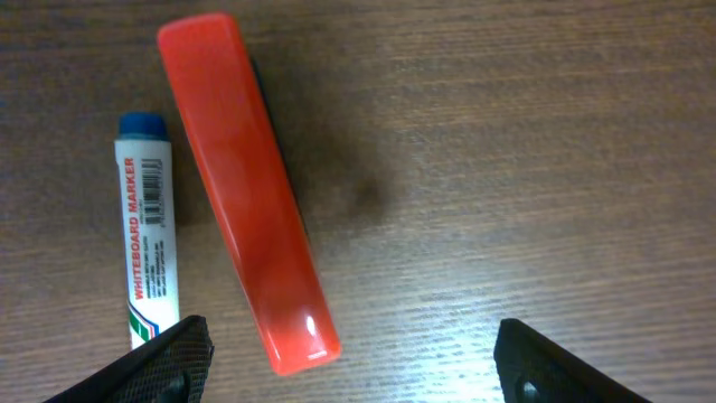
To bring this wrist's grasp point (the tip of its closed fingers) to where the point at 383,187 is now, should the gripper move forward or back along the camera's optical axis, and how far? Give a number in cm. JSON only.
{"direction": "forward", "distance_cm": 4.1}

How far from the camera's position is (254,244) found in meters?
0.10

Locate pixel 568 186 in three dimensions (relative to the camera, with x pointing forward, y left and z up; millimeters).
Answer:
(144, -85, 6)

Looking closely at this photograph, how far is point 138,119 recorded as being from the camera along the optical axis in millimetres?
113

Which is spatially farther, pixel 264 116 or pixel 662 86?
pixel 662 86

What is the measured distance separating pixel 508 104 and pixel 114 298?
0.16 metres

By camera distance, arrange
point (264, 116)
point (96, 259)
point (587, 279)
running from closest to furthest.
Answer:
point (264, 116), point (96, 259), point (587, 279)

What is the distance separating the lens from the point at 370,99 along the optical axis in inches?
5.23

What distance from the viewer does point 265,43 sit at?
0.418 feet

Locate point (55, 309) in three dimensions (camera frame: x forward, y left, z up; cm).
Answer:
(12.7, 10.6, -3.9)

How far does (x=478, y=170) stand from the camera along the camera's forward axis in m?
0.14

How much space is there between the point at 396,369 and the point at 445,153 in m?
0.09

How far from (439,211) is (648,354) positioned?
0.11 metres

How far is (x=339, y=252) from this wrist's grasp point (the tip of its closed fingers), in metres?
0.04

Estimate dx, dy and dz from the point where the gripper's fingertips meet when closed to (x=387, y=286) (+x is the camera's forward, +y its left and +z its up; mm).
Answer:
(45, -13, 2)

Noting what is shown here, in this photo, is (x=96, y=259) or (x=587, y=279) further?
(x=587, y=279)

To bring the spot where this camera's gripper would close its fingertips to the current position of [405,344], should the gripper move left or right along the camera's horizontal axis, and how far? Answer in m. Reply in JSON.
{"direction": "right", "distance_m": 0.020}

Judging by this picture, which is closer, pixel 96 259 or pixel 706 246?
pixel 96 259

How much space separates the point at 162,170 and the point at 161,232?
0.02 m

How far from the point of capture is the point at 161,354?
0.235ft

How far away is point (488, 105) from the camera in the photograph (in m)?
0.14

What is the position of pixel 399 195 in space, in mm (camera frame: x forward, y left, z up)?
(137, -17, 2)

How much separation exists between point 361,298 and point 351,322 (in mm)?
10

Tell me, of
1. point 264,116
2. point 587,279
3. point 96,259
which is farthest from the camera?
point 587,279

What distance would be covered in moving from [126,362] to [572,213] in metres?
0.15

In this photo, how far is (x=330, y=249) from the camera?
136mm

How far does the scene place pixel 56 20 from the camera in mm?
120
